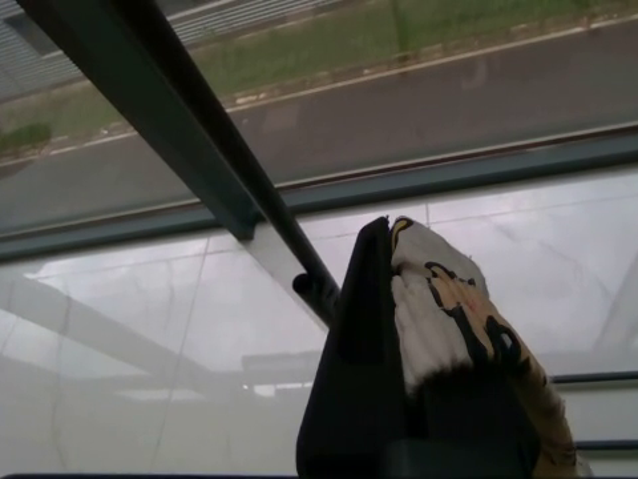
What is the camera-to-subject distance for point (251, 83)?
1222 mm

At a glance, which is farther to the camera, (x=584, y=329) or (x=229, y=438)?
(x=229, y=438)

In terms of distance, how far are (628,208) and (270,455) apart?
1198 millimetres

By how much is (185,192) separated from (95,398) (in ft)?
2.48

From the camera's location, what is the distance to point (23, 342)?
169.4cm

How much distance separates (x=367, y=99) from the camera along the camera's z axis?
1.23 meters

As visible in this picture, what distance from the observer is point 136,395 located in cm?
139.4

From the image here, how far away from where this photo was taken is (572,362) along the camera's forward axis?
39.55 inches

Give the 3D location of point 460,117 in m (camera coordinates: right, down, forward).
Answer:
(0.421, -0.361, 1.251)

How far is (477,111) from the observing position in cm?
122.3

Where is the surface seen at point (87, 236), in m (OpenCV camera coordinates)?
(-0.936, -0.013, 1.819)

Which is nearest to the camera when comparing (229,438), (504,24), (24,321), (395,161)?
(504,24)

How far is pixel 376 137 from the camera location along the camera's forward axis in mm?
1344

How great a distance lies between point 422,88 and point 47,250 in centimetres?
167.7

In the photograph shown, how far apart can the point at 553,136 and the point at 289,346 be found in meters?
1.03

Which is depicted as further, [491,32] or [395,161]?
[395,161]

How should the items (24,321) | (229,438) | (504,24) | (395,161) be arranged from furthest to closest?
1. (24,321)
2. (395,161)
3. (229,438)
4. (504,24)

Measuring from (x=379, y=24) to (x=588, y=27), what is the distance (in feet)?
1.67

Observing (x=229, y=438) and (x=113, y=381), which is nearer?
(x=229, y=438)

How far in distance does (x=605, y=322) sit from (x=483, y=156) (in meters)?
0.60

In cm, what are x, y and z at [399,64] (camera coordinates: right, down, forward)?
(21.4, -46.3, 112.7)

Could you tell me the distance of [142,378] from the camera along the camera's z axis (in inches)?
56.01

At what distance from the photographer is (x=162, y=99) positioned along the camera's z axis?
1.20 metres
